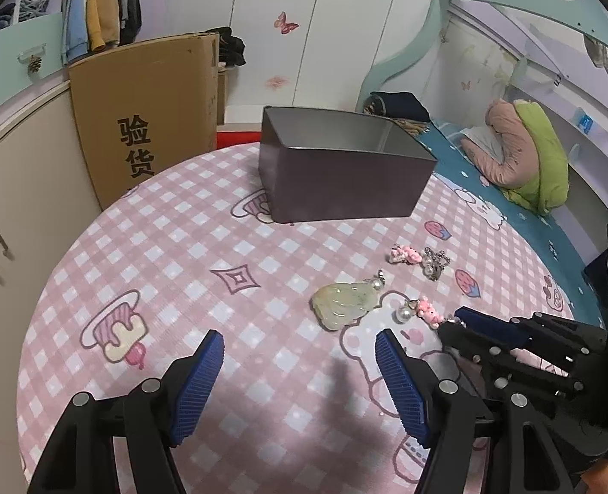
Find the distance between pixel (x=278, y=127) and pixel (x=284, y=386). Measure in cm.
23 centimeters
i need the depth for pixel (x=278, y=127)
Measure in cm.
25 centimeters
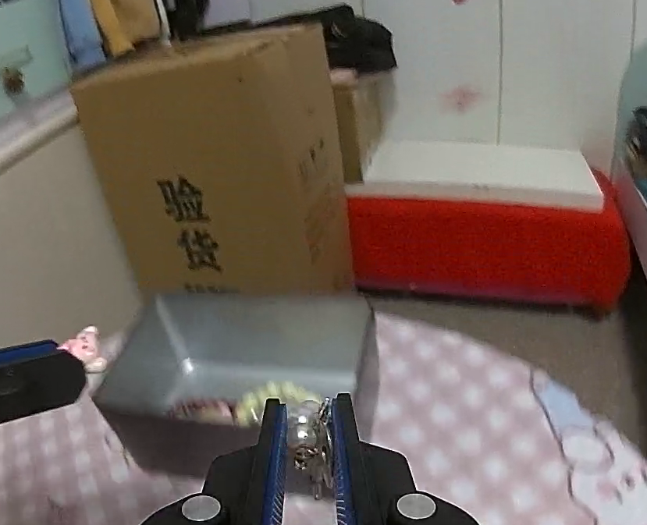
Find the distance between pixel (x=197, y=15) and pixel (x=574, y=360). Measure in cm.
144 centimeters
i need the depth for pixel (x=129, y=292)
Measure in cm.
114 centimeters
